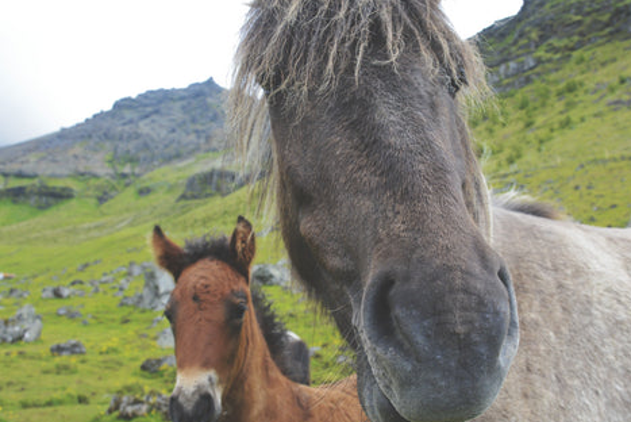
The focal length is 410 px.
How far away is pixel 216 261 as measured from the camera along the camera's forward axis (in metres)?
4.99

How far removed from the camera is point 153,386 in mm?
14928

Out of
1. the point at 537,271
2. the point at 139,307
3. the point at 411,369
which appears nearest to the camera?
the point at 411,369

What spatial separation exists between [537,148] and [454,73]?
60074 millimetres

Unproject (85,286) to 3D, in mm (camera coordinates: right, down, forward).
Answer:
(-24250, 7858, 45198)

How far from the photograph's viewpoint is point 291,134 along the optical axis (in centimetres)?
221

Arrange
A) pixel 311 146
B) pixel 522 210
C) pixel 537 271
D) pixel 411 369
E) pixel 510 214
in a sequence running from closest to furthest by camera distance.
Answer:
1. pixel 411 369
2. pixel 311 146
3. pixel 537 271
4. pixel 510 214
5. pixel 522 210

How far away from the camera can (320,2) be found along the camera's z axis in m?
2.22

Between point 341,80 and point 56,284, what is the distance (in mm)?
56937

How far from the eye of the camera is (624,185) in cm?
2764

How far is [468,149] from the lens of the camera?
2406 millimetres

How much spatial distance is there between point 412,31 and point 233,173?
2146 mm

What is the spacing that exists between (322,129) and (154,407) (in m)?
12.3

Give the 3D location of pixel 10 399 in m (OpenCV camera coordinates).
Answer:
(-9.76, 6.02, 13.99)

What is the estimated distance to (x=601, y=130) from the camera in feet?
171

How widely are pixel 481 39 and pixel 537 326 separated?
8.54ft

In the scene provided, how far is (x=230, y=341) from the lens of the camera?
14.6ft

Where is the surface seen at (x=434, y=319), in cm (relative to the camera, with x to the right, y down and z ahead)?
(39, 35, 131)

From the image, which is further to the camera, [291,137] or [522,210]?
[522,210]

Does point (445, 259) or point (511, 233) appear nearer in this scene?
point (445, 259)

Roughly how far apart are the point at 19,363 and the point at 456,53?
74.8 ft

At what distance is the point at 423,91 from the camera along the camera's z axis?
1956 millimetres

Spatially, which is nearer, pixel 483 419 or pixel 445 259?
pixel 445 259
